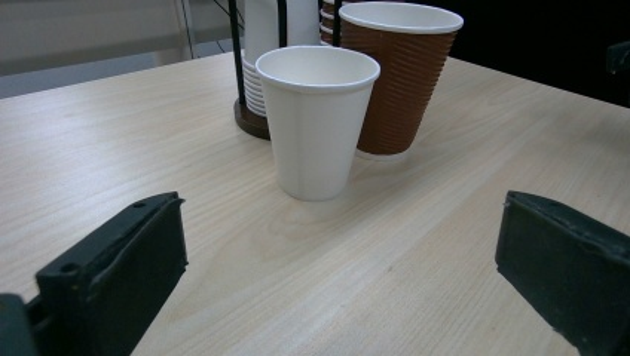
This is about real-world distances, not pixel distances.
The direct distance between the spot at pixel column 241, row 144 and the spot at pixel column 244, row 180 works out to 5.1 centimeters.
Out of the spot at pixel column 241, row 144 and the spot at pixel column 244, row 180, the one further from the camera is the spot at pixel column 241, row 144.
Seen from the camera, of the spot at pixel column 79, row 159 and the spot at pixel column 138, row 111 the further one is the spot at pixel column 138, row 111.
